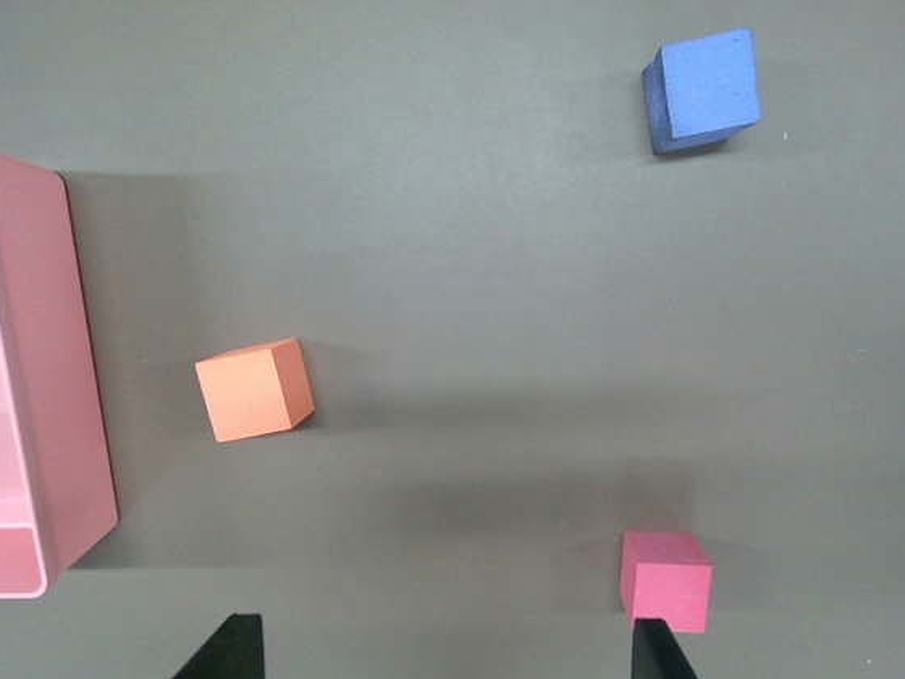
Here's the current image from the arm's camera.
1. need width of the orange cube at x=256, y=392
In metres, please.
0.077 m.
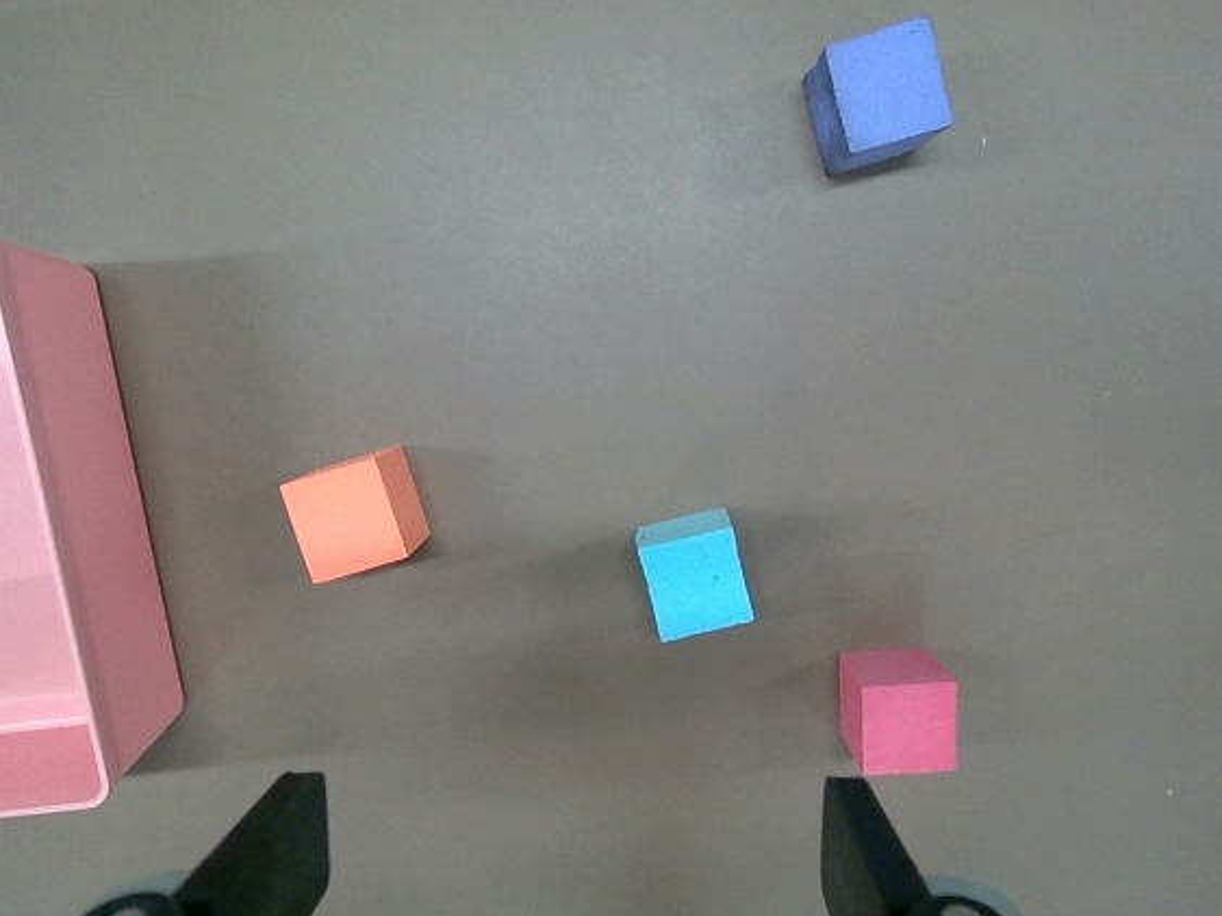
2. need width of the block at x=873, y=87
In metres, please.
0.075 m.
